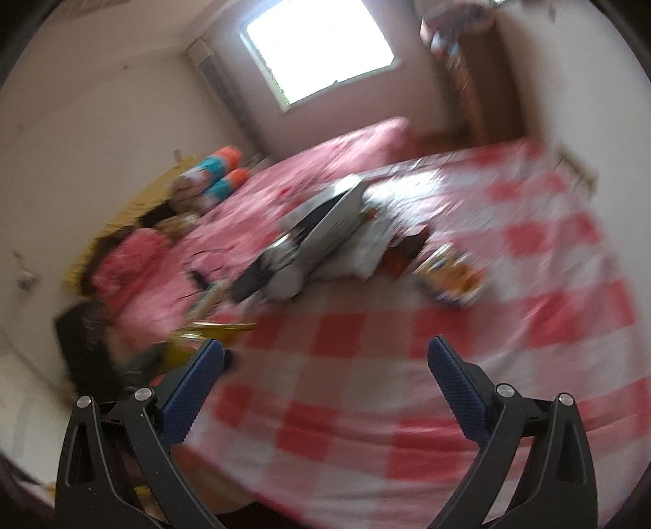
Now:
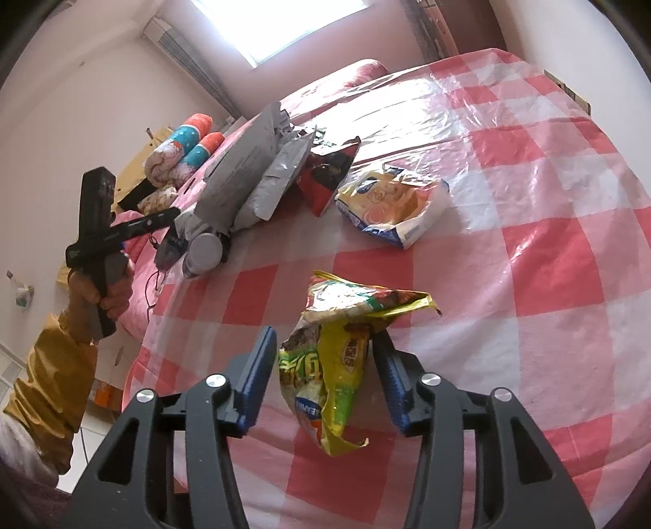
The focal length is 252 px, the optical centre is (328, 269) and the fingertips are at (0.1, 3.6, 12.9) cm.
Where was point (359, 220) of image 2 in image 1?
[434, 290]
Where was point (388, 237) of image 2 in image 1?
[455, 302]
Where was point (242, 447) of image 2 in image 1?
[342, 450]
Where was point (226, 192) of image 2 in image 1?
[320, 246]
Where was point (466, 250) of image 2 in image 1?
[500, 312]
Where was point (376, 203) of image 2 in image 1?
[445, 278]
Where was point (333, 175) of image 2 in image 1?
[409, 252]
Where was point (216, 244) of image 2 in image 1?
[299, 287]
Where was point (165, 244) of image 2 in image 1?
[248, 274]
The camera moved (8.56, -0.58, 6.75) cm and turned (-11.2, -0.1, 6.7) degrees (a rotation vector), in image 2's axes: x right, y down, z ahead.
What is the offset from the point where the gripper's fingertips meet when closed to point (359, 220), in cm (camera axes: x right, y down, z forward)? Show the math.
Same point in image 1: (434, 290)
Lens distortion: too large to triangulate
Depth: about 16.6 cm
Right of the camera = (x - centre x) * depth / focal length = (359 - 328) * 16.6 / 252 = 2.0 cm
Down from the camera = (y - centre y) * depth / focal length = (220 - 269) * 16.6 / 252 = -3.2 cm
Offset = (right, down, depth) - fingertips = (2.0, -3.2, 16.6) - (0.1, 3.6, 12.9) = (1.9, -6.8, 3.7) cm
Is that point where the fingertips would close? no
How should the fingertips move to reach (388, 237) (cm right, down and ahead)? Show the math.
Same point in image 1: (455, 302)
Lens distortion: too large to triangulate
Depth: about 14.9 cm
Right of the camera: about 3.7 cm
Down from the camera: about -2.0 cm
Offset = (right, down, depth) - fingertips = (3.7, -2.0, 14.9) - (0.1, 3.6, 12.9) = (3.6, -5.6, 2.0) cm
Is that point where the fingertips would close? no
